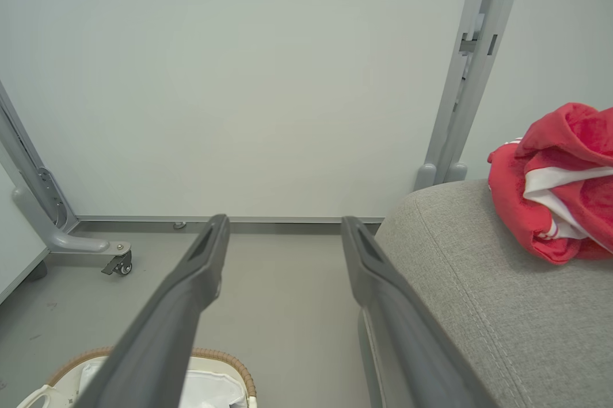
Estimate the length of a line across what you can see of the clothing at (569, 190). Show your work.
Actual span ≈ 13.0 cm
Endpoints: (563, 105), (574, 258)
Span in pixels = √((574 − 563)² + (258 − 105)²) = 153 px
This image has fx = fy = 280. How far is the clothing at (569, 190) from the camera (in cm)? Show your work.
Depth = focal length × actual span ÷ span in pixels = 280 × 13.0 ÷ 153 = 23.8 cm
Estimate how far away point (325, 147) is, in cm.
63.9
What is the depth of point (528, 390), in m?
0.183
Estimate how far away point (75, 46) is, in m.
0.550
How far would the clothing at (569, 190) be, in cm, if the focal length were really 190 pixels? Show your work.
Depth = focal length × actual span ÷ span in pixels = 190 × 13.0 ÷ 153 = 16.1 cm
